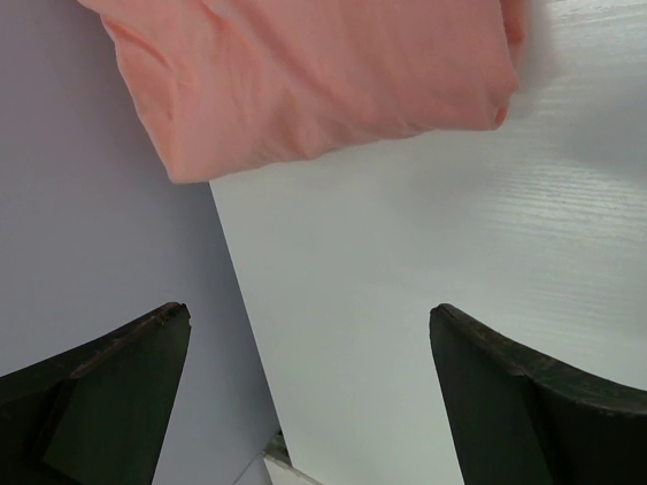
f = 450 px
Is pixel (189, 429) in front of pixel (303, 209), as seen from the camera? Answer yes or no.

No.

Estimate how far from the lens pixel (478, 144) is. Tell me briefly.

Somewhere near 20.2 cm.

Can you tell how far pixel (257, 447) is from the camera? Tell me briefly.

I'd say 47.7 cm.

In this image, which is closer: pixel (168, 145) or pixel (371, 446)? Tell me briefly.

Pixel (168, 145) is in front.

Please estimate how far pixel (303, 209) lies from pixel (478, 144). Tell me briefly.

Roughly 12.2 cm.

Distance of pixel (257, 447) relative to pixel (189, 429)? Tell me briefly.

Roughly 10.6 cm.

What's the distance between pixel (168, 145) and pixel (120, 118)? Tell me briefly.

4.9 cm or so.

Range to pixel (120, 118)? Tell me briefly.

Its depth is about 31.3 cm.

